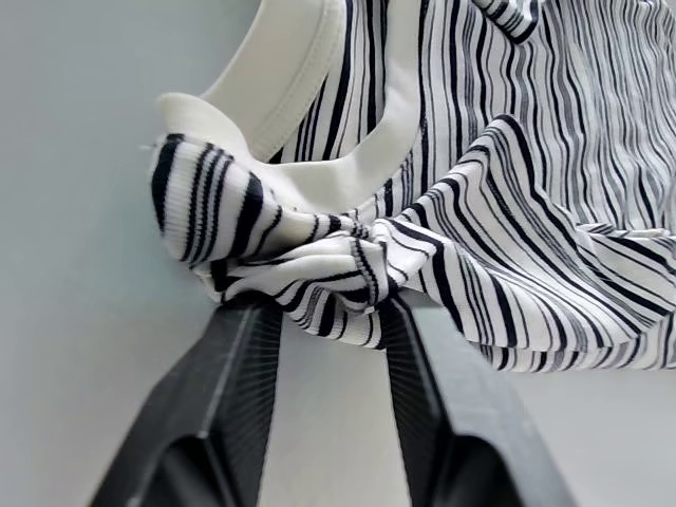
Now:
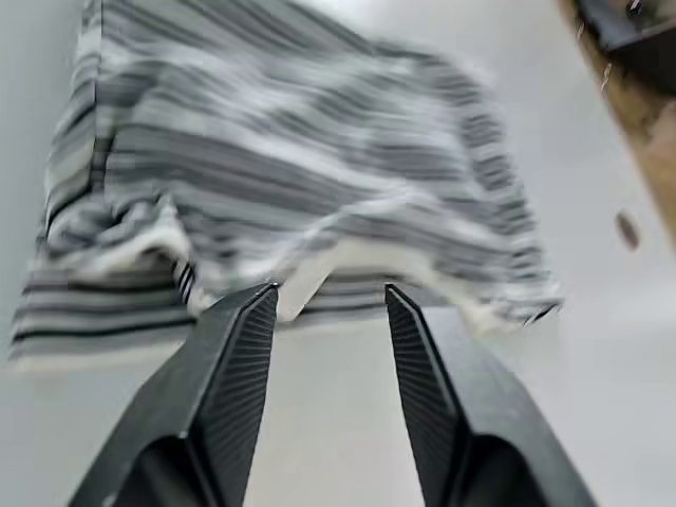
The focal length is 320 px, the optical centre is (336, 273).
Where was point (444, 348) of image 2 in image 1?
on the gripper
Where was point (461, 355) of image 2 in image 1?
on the gripper
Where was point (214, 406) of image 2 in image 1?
on the gripper
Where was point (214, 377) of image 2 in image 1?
on the gripper
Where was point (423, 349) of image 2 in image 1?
on the gripper
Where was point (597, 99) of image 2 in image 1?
out of view
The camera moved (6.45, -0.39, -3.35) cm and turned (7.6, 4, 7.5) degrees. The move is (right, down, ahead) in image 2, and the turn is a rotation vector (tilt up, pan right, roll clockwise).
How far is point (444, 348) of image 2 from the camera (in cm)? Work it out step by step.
Same point in image 1: it moves with the camera, so can't triangulate
Depth ≈ 6.5 cm
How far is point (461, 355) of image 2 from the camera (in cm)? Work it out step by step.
Same point in image 1: it moves with the camera, so can't triangulate
Depth ≈ 6.3 cm
